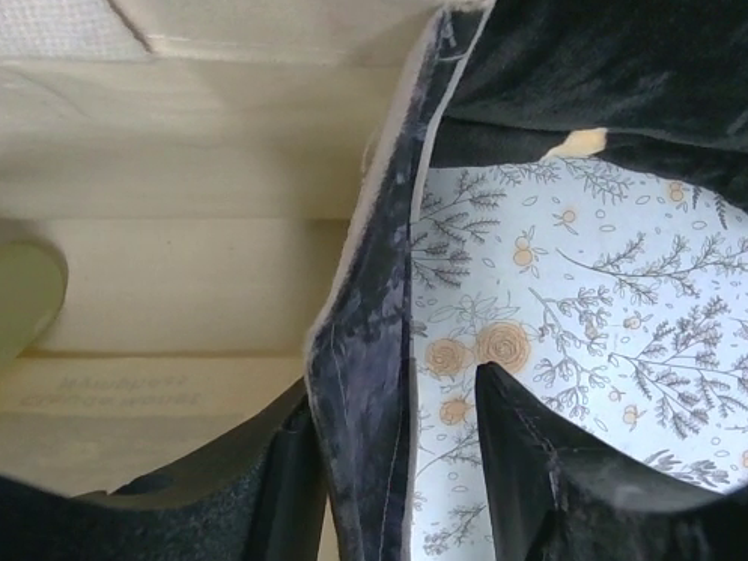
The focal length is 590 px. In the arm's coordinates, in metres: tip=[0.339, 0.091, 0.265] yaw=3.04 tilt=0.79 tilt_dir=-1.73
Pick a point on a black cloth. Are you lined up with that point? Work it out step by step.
Black cloth: at (730, 44)
Where the gripper would land if lowered straight down: (392, 289)
Offset right in the image ≈ 0.133 m
Offset up in the image ≈ 0.110 m
Image right, in the arm's axes = (cos(yaw), sin(yaw)) = (cos(3.04), sin(3.04)) = (-0.995, 0.101)
Image up, in the arm's axes = (-sin(yaw), cos(yaw)) = (-0.101, -0.995)
Move = offset right × image right + offset up × image up = 0.133 × (-0.995, 0.101) + 0.110 × (-0.101, -0.995) = (-0.143, -0.096) m
Target = tip + move = (0.339, 0.091) + (-0.143, -0.096) = (0.196, -0.005) m
Length of the move = √((-0.143)² + (-0.096)²) = 0.172 m
Lined up (within 0.02 m)? 0.172 ≥ 0.02, so no
